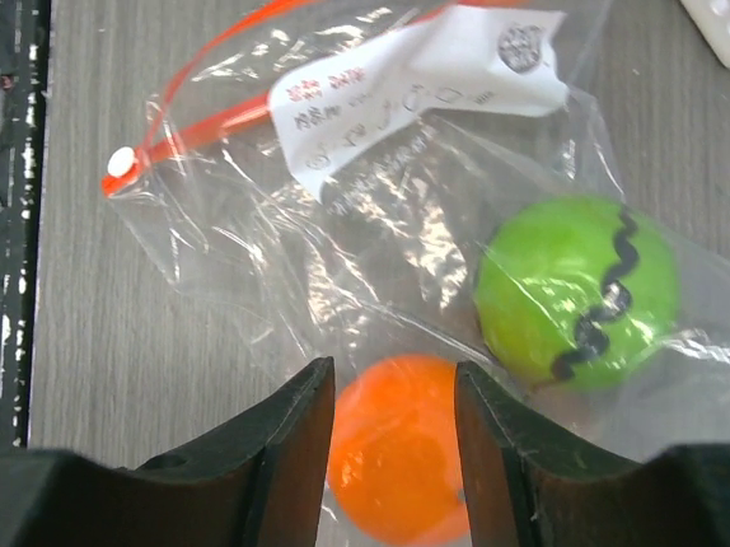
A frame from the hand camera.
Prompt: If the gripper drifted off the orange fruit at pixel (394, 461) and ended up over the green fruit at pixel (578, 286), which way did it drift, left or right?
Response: Right.

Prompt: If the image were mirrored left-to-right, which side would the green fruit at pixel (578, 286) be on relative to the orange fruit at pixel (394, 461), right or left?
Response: Left.

